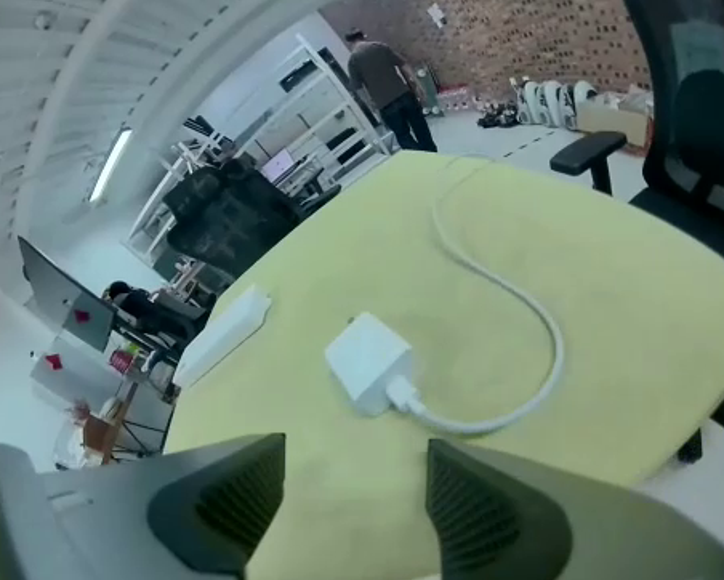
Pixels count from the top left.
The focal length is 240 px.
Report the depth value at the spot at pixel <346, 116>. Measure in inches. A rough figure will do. 142 inches
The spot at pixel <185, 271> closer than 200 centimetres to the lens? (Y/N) N
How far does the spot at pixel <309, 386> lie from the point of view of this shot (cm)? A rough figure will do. 18 centimetres
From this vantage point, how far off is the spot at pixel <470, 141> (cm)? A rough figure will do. 234 centimetres
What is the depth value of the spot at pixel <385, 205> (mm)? 342 millimetres
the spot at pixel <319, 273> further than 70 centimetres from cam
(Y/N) N
